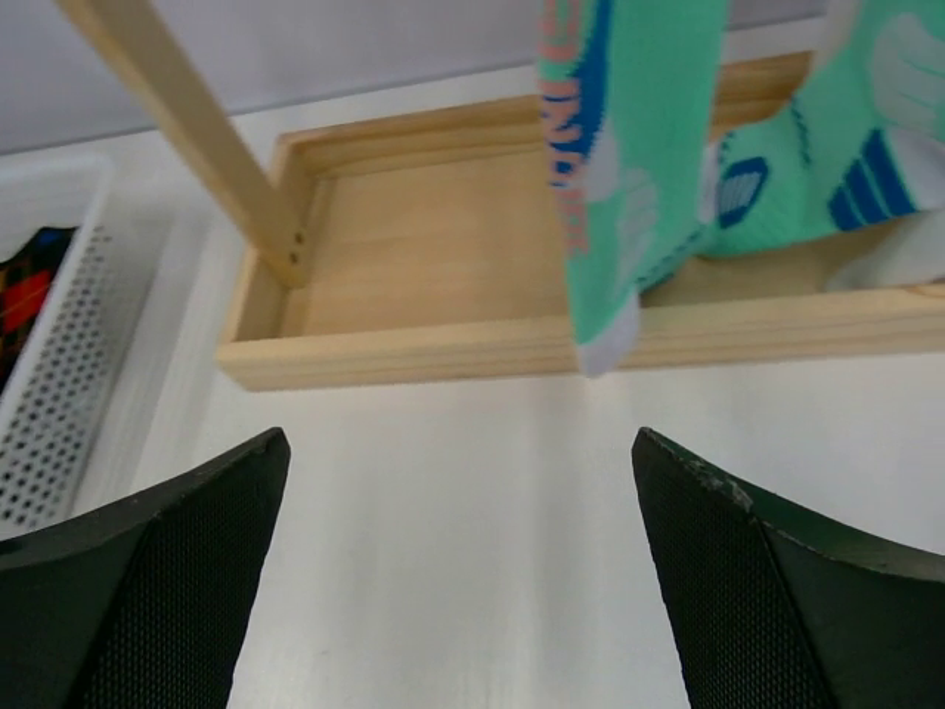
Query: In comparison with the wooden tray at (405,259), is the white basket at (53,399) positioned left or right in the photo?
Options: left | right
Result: left
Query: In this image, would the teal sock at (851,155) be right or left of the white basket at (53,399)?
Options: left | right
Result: right
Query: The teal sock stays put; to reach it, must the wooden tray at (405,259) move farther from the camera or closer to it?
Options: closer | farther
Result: closer
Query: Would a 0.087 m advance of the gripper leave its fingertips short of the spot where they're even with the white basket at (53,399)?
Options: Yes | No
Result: Yes
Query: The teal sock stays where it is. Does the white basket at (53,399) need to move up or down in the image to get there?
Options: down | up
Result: up
